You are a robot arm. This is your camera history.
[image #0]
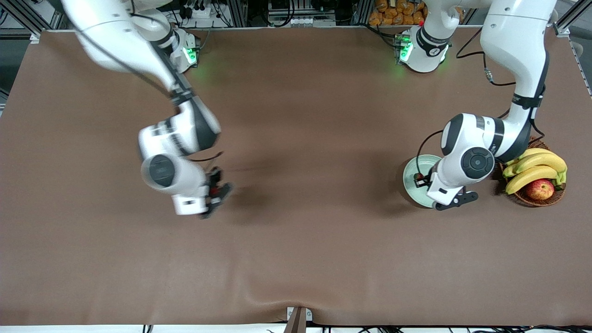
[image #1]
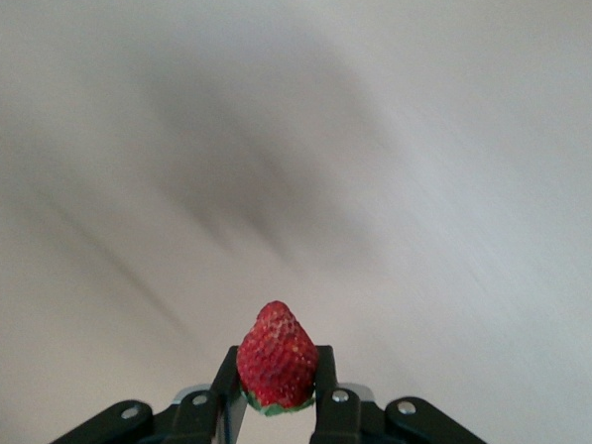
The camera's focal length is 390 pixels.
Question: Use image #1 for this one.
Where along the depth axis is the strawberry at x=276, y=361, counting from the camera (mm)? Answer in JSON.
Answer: {"result_mm": 136}

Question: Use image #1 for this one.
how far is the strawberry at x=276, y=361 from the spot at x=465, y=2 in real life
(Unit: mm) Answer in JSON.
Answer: {"result_mm": 212}

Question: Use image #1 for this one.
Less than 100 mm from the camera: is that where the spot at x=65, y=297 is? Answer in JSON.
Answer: {"result": false}

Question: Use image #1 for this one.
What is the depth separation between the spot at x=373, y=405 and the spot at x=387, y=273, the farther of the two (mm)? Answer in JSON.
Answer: {"result_mm": 128}

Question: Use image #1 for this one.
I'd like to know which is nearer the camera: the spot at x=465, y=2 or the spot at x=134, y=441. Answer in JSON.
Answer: {"result": "spot at x=134, y=441"}

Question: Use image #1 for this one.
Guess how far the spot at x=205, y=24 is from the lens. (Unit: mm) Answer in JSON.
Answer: {"result_mm": 231}

